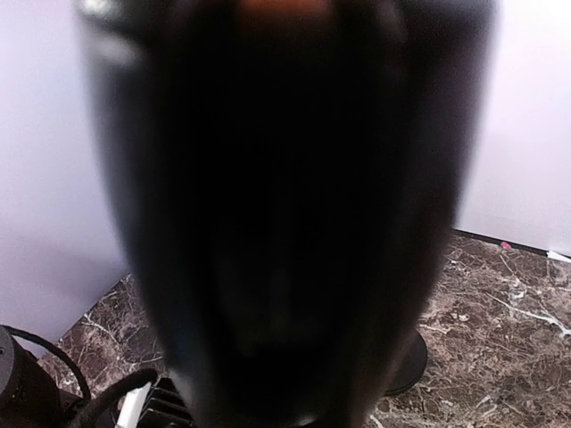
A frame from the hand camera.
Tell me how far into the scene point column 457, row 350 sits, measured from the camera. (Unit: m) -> About 0.335 m.
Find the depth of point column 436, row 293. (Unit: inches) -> Approximately 16.4 in.
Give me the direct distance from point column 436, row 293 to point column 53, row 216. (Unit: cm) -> Around 73.8 cm, point to point.
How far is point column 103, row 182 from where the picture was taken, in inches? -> The camera is 24.1 in from point column 103, row 182.
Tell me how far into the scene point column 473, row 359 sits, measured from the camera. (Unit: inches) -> It's about 12.4 in away.
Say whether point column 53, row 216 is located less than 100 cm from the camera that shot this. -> Yes
